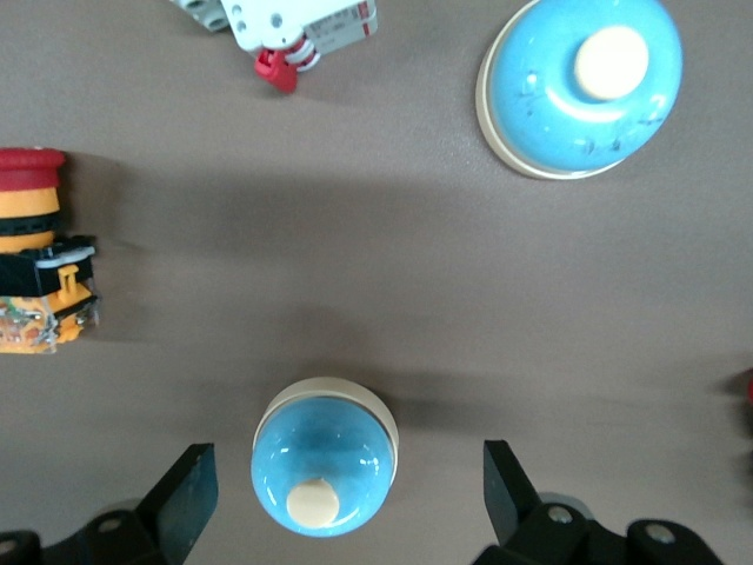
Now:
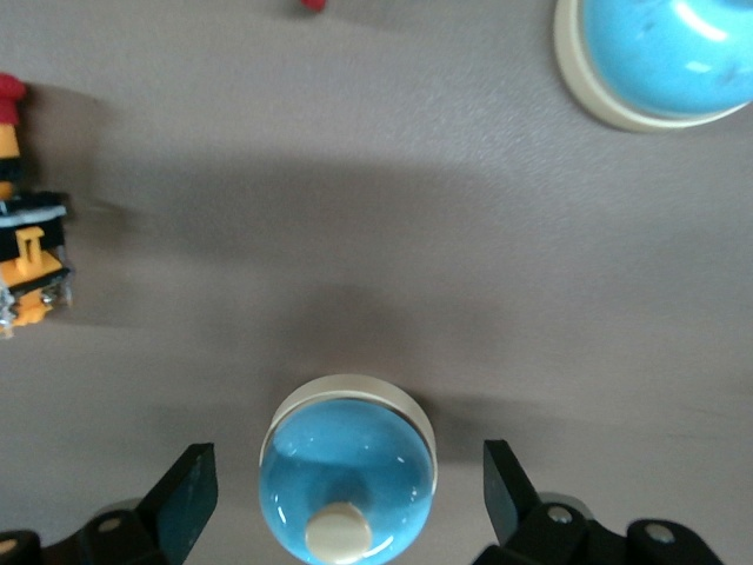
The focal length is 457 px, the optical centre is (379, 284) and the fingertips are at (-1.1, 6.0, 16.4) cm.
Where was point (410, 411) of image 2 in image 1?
[374, 406]
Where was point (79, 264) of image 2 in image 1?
[104, 292]
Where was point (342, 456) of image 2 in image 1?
[317, 443]
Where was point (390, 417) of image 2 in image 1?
[356, 411]
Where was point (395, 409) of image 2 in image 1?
[361, 404]
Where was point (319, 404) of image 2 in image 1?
[299, 401]
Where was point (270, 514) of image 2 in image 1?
[260, 492]
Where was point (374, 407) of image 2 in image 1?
[343, 403]
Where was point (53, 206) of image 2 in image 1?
[85, 247]
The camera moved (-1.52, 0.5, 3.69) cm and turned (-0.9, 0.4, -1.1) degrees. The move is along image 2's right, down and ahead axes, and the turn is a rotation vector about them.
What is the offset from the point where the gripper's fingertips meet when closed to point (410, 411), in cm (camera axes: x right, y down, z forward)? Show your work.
Same point in image 1: (374, 406)
Lens distortion: small
Corrected for the turn = (374, 406) rotated by (0.9, -0.4, 1.1) degrees = (369, 398)
Shift in x = 369 - 410 = -41 px
Pixels from centre = 369 - 379 = -10 px
Depth = (focal length * move right - pixels from centre * move ahead) / shift = (457 * (-1.52) - (-10) * 3.69) / (-41) = (-694.64 - (-36.9)) / (-41) = -657.74 / (-41) = 16.0 cm
Right of the camera = (x - centre x) * depth / focal length = (410 - 379) * 16.0 / 457 = 1.1 cm
Down from the camera = (y - centre y) * depth / focal length = (411 - 284) * 16.0 / 457 = 4.4 cm
From the fingertips = (right, down, depth) - fingertips = (1.1, 4.4, 16.0) - (-1.1, 6.0, 16.4) = (2.2, -1.6, -0.4) cm
Is that point where the fingertips would close? maybe
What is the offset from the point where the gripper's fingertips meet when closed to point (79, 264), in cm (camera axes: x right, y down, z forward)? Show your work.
Same point in image 1: (104, 292)
Lens distortion: small
Corrected for the turn = (104, 292) rotated by (0.9, -0.4, 1.1) degrees = (100, 280)
Shift in x = 100 - 79 = 21 px
Pixels from centre = 100 - 379 = -279 px
Depth = (focal length * move right - pixels from centre * move ahead) / shift = (457 * (-1.52) - (-279) * 3.69) / 21 = (-694.64 - (-1029.51)) / 21 = 334.87 / 21 = 15.9 cm
Right of the camera = (x - centre x) * depth / focal length = (79 - 379) * 15.9 / 457 = -10.4 cm
Down from the camera = (y - centre y) * depth / focal length = (264 - 284) * 15.9 / 457 = -0.7 cm
From the fingertips = (right, down, depth) - fingertips = (-10.4, -0.7, 15.9) - (-1.1, 6.0, 16.4) = (-9.3, -6.7, -0.5) cm
Is that point where the fingertips would close? no
